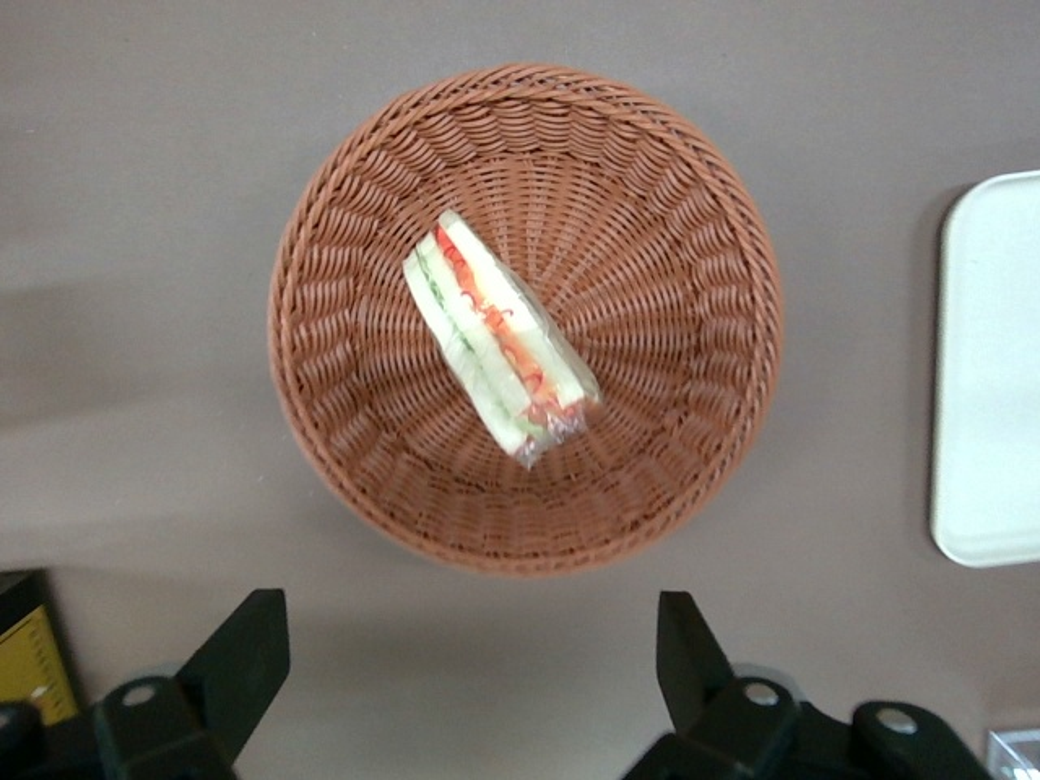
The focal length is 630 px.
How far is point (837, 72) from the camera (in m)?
0.37
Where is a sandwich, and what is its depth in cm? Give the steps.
Position in the image: (496, 359)
Endpoints: (451, 366), (537, 302)
Apparent span = √((537 − 451)² + (366 − 302)²) = 107 px
Physical span ≈ 5.4 cm
Depth = focal length × physical span ÷ apparent span = 630 × 5.4 ÷ 107 = 31.8 cm
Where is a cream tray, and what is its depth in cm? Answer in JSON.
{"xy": [992, 372], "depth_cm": 41.8}
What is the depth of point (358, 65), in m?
0.37
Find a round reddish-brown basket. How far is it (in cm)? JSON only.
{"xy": [683, 439], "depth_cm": 39.9}
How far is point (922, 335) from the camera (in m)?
0.41
